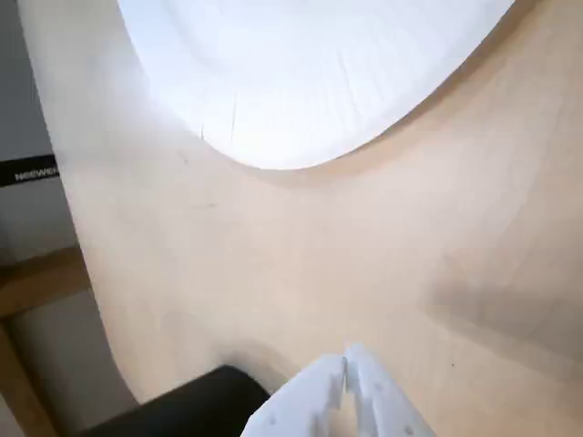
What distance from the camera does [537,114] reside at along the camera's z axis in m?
0.116
